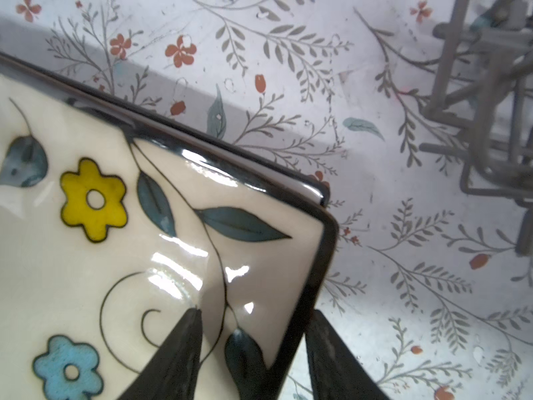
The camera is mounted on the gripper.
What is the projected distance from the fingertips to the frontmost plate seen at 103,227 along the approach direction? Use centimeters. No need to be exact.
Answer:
2cm
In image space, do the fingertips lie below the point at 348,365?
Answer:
No
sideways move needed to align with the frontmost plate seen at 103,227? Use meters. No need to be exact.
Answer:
Left: 0.06m
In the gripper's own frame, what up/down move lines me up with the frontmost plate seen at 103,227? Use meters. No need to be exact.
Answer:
Up: 0.03m
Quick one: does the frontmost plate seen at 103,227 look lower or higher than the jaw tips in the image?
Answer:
Higher
